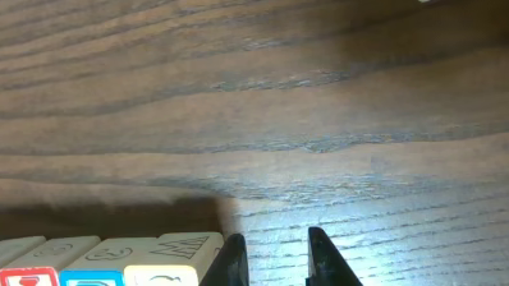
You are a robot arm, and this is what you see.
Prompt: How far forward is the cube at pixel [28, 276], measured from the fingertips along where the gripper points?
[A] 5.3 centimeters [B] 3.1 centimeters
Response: A

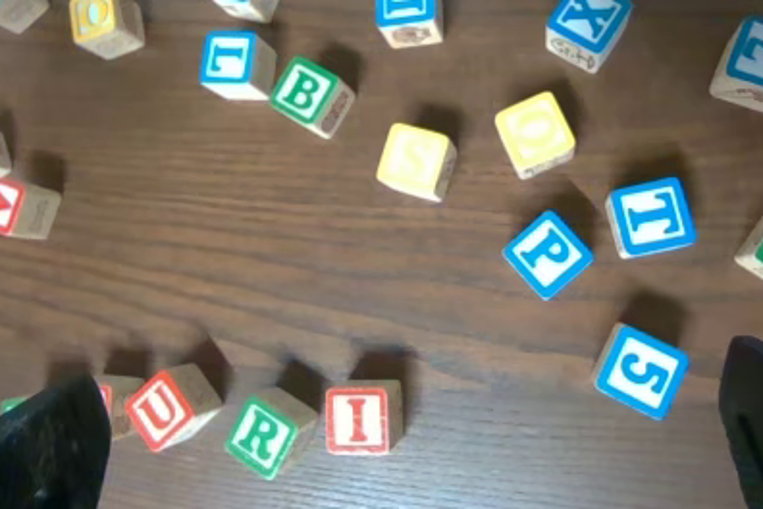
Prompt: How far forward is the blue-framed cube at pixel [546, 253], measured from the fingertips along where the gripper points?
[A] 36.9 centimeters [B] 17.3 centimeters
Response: B

